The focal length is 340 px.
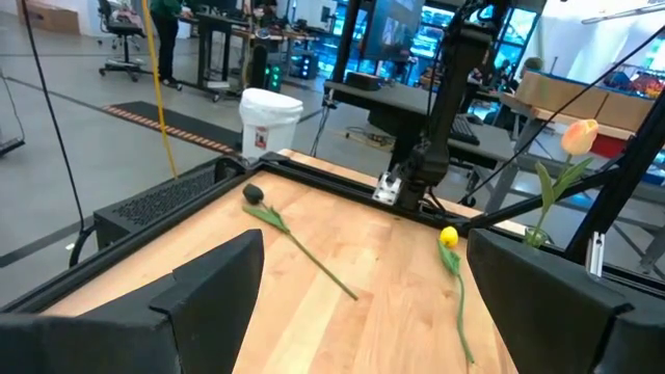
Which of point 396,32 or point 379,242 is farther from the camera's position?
point 396,32

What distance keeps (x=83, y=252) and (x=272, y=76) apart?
386.8 cm

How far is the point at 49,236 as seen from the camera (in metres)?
1.774

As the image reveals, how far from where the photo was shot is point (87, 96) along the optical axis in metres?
3.731

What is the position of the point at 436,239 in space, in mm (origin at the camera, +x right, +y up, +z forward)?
(218, -105, 725)

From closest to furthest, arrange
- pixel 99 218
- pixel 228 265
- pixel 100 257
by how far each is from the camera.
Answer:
pixel 228 265 < pixel 100 257 < pixel 99 218

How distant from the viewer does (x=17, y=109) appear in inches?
119.43

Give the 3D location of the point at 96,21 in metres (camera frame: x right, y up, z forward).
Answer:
(-3.981, 2.822, 5.541)

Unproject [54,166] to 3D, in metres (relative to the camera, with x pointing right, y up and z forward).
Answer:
(-2.002, 0.172, 2.375)

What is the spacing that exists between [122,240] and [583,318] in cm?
55.4

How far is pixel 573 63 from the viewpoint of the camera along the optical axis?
13.519 ft

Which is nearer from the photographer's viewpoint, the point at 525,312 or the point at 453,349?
the point at 525,312

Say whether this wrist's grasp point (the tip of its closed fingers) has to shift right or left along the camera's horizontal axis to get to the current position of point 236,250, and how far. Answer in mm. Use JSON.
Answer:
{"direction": "left", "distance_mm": 36}

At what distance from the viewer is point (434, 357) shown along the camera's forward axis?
445mm

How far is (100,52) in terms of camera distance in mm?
5306

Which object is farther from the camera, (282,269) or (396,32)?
(396,32)

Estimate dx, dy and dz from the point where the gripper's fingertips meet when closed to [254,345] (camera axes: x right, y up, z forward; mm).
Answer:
(-108, -168, 295)

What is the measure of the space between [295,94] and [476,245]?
5346mm

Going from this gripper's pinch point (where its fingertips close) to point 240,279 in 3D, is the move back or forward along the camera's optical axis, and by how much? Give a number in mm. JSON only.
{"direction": "back", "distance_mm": 22}

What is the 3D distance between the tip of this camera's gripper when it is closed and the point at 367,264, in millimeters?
502

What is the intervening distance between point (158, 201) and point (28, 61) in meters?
4.662

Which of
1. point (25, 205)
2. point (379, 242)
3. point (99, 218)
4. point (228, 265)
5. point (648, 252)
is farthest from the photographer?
point (648, 252)

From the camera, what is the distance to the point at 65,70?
14.424 feet

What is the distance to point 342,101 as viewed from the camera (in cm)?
142.4

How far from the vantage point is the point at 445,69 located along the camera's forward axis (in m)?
0.660

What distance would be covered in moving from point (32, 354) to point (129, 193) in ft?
8.589

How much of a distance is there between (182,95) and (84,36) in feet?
9.681
